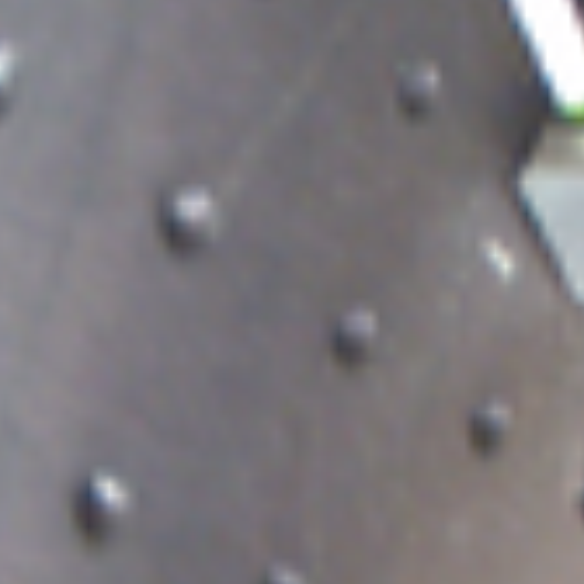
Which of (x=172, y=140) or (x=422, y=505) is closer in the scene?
(x=172, y=140)

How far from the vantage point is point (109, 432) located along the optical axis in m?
0.11

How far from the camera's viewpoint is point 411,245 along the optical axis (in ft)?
0.44

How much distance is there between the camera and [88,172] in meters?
0.11

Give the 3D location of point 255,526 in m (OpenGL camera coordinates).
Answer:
(-0.004, -0.020, -0.123)

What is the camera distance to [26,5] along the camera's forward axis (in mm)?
106

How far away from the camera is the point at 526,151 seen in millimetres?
146

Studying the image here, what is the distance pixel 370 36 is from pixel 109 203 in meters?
0.04

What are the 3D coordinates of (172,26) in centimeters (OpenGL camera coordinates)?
(-1.3, 2.1, -11.5)

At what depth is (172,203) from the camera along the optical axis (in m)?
0.12

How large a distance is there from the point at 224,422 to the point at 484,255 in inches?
1.64

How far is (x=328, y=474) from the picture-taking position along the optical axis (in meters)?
0.13

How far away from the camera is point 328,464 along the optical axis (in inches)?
5.05

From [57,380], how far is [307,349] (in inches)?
1.21

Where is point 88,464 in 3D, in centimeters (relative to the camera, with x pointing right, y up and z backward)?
(-2.1, -1.3, -11.1)

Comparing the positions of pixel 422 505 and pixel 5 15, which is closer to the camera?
pixel 5 15

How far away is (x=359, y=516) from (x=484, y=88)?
4.5 cm

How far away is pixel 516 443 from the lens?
14.6cm

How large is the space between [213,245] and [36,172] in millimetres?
21

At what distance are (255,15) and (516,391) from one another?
54 mm
